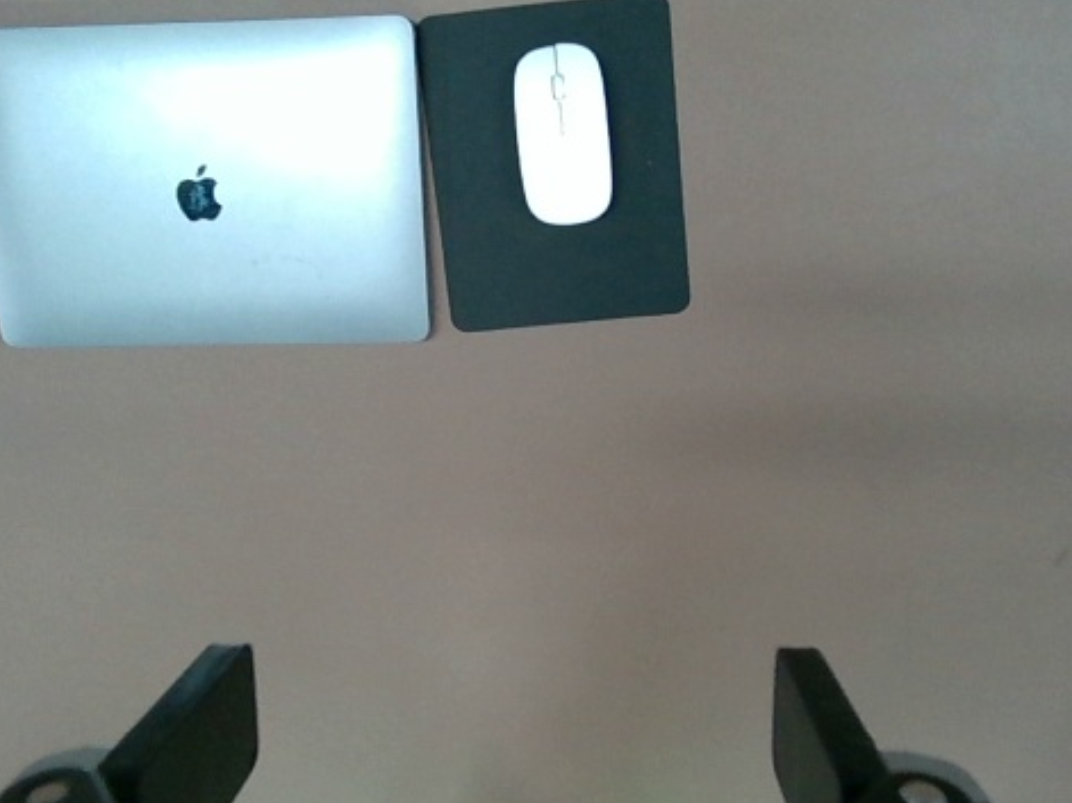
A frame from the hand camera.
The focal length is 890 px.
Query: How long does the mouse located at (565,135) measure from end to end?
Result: about 0.112 m
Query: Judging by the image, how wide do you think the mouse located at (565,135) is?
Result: about 0.059 m
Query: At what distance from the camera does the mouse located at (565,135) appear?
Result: about 0.569 m
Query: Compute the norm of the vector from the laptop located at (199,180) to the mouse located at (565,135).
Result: about 0.245 m
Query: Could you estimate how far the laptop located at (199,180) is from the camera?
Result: about 0.582 m
